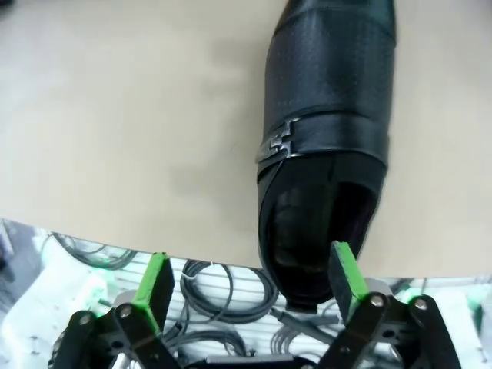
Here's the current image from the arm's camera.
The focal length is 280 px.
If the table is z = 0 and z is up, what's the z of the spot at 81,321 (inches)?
7.3 inches

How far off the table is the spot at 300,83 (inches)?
2.3 inches

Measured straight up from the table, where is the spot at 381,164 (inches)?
3.3 inches

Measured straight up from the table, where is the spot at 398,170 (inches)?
0.0 inches

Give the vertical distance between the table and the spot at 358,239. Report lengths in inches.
3.4 inches

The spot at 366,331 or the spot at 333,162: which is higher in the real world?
the spot at 366,331

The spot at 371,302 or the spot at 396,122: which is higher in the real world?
the spot at 371,302

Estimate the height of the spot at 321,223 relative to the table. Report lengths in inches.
3.2 inches

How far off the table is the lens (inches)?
9.1 inches

